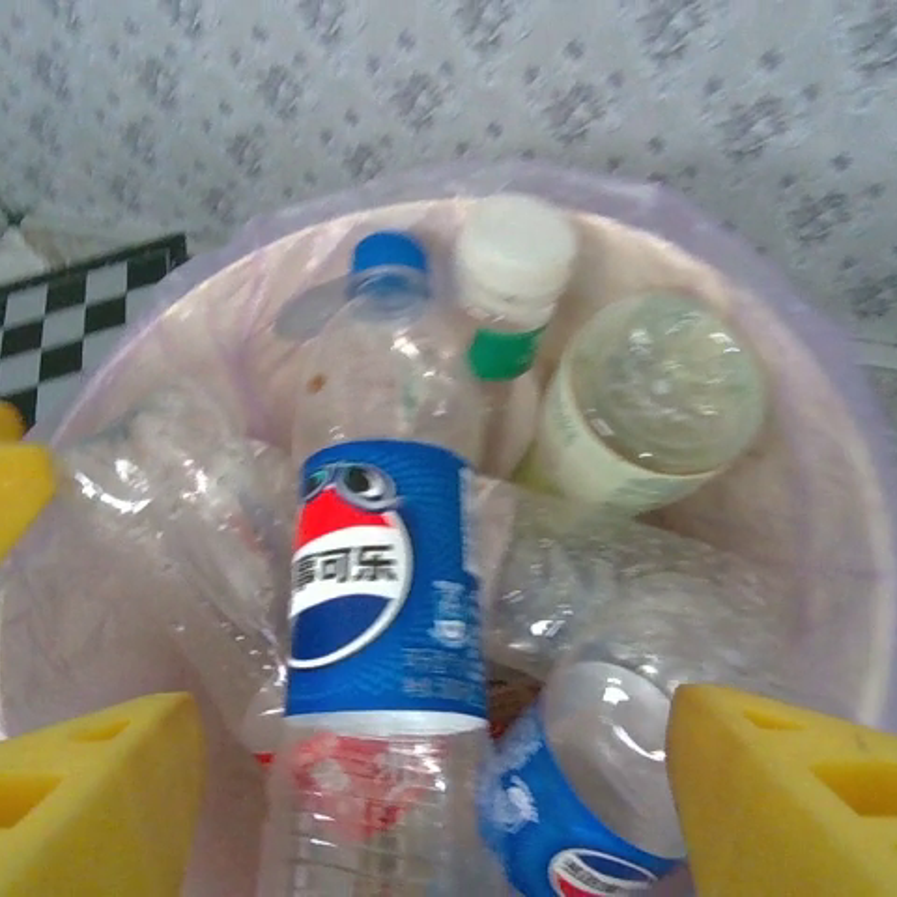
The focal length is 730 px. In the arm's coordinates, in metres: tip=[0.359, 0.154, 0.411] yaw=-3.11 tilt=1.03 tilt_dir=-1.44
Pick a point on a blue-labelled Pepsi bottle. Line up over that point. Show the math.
Blue-labelled Pepsi bottle: pixel (384, 578)
Spot straight below the gripper: (508, 824)
Error right in the image ≈ -0.026 m
Error up in the image ≈ 0.056 m
Image right, in the arm's axes = (cos(yaw), sin(yaw)) = (cos(-3.11), sin(-3.11)) = (-1.000, -0.032)
Image up, in the arm's axes = (-sin(yaw), cos(yaw)) = (0.032, -1.000)
Move = error right · image right + error up · image up = -0.026 · (-1.000, -0.032) + 0.056 · (0.032, -1.000) = (0.028, -0.055) m
Target = tip + move = (0.359, 0.154) + (0.028, -0.055) = (0.387, 0.099) m
Length of the move = √(0.028² + (-0.055)²) = 0.062 m
Lined up before the move (within 0.02 m)? 0.062 ≥ 0.02, so no
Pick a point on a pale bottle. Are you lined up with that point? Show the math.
Pale bottle: pixel (653, 400)
Spot straight below the gripper: (508, 824)
Error right in the image ≈ 0.056 m
Error up in the image ≈ 0.116 m
Image right, in the arm's axes = (cos(yaw), sin(yaw)) = (cos(-3.11), sin(-3.11)) = (-1.000, -0.032)
Image up, in the arm's axes = (-sin(yaw), cos(yaw)) = (0.032, -1.000)
Move = error right · image right + error up · image up = 0.056 · (-1.000, -0.032) + 0.116 · (0.032, -1.000) = (-0.052, -0.118) m
Target = tip + move = (0.359, 0.154) + (-0.052, -0.118) = (0.307, 0.036) m
Length of the move = √((-0.052)² + (-0.118)²) = 0.129 m
Lined up (within 0.02 m)? 0.129 ≥ 0.02, so no
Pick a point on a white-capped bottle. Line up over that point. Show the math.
White-capped bottle: pixel (511, 262)
Spot straight below the gripper: (508, 824)
Error right in the image ≈ 0.016 m
Error up in the image ≈ 0.165 m
Image right, in the arm's axes = (cos(yaw), sin(yaw)) = (cos(-3.11), sin(-3.11)) = (-1.000, -0.032)
Image up, in the arm's axes = (-sin(yaw), cos(yaw)) = (0.032, -1.000)
Move = error right · image right + error up · image up = 0.016 · (-1.000, -0.032) + 0.165 · (0.032, -1.000) = (-0.011, -0.166) m
Target = tip + move = (0.359, 0.154) + (-0.011, -0.166) = (0.348, -0.012) m
Length of the move = √((-0.011)² + (-0.166)²) = 0.166 m
Lined up before the move (within 0.02 m)? 0.166 ≥ 0.02, so no
